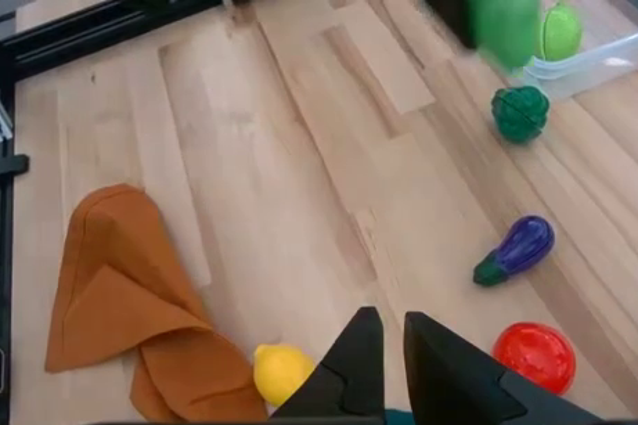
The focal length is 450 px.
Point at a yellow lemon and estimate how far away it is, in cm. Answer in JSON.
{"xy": [283, 364], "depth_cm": 32.5}
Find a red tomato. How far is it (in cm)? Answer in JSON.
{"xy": [532, 348], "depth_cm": 30.5}
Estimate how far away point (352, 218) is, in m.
0.421
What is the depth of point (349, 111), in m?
0.486
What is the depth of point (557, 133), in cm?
43.2
